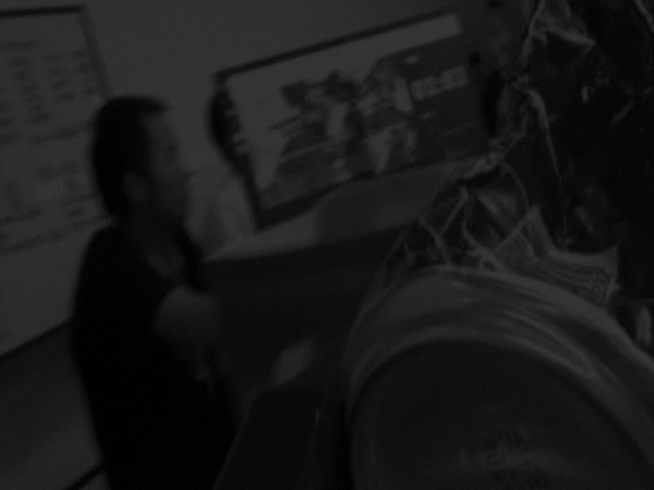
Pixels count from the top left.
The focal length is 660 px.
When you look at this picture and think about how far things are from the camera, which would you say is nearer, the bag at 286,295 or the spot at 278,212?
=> the bag at 286,295
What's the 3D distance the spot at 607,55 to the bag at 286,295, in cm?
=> 27 cm
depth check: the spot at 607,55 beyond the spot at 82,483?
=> no
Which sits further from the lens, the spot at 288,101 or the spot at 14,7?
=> the spot at 14,7
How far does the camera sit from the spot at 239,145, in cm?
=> 139 cm
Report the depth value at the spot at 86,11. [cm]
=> 282 cm
